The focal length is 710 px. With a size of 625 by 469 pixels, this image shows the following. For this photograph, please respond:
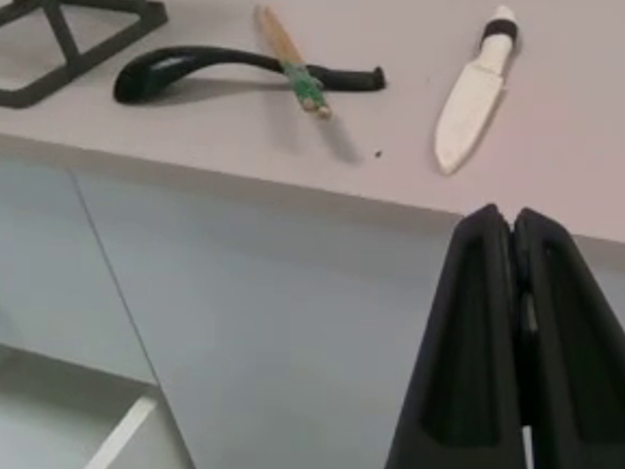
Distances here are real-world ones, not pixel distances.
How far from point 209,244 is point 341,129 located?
110mm

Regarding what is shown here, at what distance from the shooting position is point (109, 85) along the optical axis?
497mm

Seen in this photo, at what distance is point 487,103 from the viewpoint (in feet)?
1.362

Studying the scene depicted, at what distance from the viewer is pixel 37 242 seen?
0.543 metres

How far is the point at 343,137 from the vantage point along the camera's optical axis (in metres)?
0.417

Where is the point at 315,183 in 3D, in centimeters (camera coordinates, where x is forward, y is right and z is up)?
(38.4, 0.3, 2.7)

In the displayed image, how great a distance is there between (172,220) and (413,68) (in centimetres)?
18.6

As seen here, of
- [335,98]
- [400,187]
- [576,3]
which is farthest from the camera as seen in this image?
[576,3]

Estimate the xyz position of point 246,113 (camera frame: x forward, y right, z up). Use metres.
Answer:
(0.451, -0.038, 0.074)

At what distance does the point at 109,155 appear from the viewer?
43.1 cm

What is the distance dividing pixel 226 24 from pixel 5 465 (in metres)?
0.510

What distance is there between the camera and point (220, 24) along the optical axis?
1.869 ft

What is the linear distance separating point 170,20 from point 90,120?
0.158 metres

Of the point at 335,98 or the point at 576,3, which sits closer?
the point at 335,98

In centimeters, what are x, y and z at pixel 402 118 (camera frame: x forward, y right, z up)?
(42.9, 5.5, 7.0)

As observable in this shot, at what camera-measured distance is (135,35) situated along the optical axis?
0.553 meters

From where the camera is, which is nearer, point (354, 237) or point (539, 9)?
point (354, 237)

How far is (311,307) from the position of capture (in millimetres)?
460

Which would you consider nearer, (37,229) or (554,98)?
(554,98)

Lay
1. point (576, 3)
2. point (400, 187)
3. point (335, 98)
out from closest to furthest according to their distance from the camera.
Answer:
1. point (400, 187)
2. point (335, 98)
3. point (576, 3)

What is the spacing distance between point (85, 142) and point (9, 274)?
19.4cm

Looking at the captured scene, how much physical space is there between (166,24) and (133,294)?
208 millimetres

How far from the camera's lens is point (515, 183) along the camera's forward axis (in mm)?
365
